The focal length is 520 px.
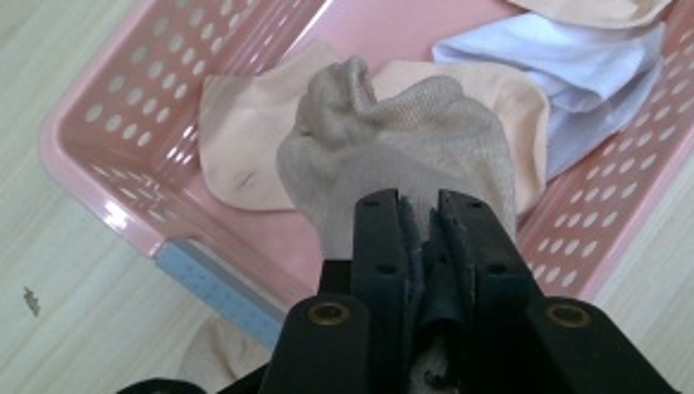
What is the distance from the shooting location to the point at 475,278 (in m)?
0.081

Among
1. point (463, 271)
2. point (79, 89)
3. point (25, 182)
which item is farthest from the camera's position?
point (25, 182)

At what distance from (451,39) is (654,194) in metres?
0.131

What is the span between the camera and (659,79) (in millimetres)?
258

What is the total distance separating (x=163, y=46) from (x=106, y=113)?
3.8cm

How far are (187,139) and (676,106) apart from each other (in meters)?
0.239

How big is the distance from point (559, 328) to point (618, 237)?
0.147 m

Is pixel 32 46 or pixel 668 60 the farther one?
pixel 32 46

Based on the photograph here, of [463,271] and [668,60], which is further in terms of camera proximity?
[668,60]

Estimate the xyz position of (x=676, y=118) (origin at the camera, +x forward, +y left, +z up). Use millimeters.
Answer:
(213, -141, 34)

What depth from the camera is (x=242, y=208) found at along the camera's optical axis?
0.912ft

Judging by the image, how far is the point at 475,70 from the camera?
25.7 centimetres

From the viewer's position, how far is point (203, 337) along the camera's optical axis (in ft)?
0.914

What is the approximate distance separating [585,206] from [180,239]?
0.596ft

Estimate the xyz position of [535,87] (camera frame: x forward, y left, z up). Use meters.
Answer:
(0.249, -0.092, 0.054)

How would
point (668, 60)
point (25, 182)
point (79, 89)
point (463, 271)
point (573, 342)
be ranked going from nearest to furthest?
point (573, 342) → point (463, 271) → point (79, 89) → point (668, 60) → point (25, 182)

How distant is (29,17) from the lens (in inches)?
11.56

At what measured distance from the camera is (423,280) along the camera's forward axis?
8.9cm

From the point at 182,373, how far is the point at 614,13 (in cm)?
29.9

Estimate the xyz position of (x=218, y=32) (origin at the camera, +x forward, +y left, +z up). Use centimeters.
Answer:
(26.0, 6.3, 8.1)

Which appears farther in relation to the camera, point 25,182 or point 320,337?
point 25,182

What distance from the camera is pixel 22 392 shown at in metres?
0.279

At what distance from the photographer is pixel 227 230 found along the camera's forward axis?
0.904 feet
